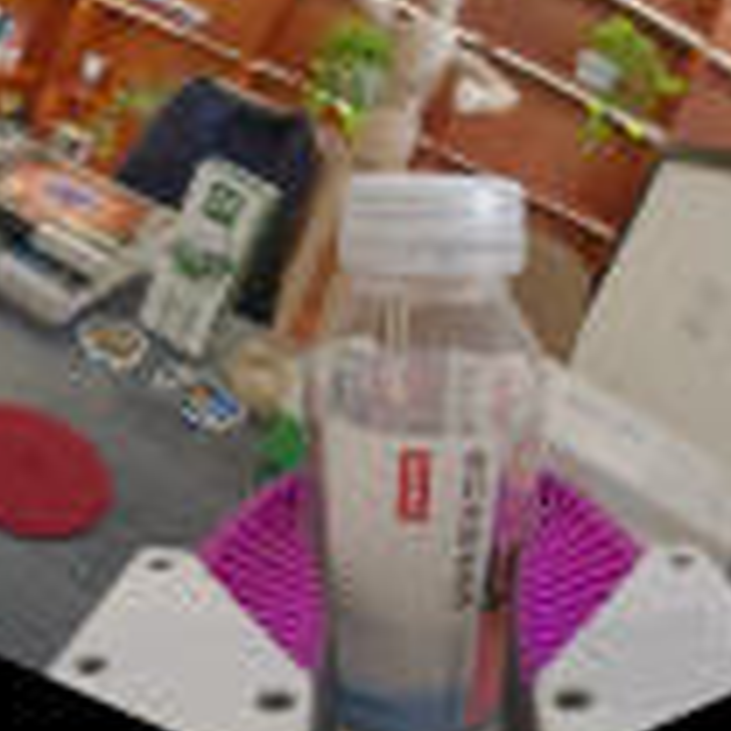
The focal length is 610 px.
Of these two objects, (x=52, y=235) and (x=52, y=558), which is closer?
(x=52, y=558)

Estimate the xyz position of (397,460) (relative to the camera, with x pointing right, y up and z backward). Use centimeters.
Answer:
(0.5, -1.6, -10.0)

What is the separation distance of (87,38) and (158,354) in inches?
88.41

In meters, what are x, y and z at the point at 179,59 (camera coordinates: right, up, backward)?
(-0.745, 1.132, -2.075)

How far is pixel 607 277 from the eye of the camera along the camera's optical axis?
3.957 feet

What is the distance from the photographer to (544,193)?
215.7cm

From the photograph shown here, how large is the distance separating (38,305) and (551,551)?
1.164 feet

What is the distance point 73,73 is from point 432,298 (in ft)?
8.397

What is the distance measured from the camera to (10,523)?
224 millimetres

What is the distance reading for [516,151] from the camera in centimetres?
210.0

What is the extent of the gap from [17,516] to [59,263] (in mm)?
216

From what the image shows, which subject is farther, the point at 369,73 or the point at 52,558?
the point at 369,73

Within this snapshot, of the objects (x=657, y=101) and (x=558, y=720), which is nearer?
(x=558, y=720)

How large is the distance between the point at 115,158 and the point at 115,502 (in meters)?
2.213

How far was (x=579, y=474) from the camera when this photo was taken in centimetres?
36.4

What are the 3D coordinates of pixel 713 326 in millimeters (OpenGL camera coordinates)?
(476, 31, -752)

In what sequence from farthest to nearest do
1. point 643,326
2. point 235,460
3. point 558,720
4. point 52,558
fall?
point 643,326 → point 235,460 → point 52,558 → point 558,720

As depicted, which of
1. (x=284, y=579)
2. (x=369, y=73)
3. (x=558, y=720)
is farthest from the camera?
(x=369, y=73)

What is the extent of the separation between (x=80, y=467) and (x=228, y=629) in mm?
224

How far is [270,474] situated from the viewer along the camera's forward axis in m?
0.352

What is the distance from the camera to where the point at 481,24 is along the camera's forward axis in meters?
1.935

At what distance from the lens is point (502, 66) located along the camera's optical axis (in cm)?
197.7

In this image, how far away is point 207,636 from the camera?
0.085m
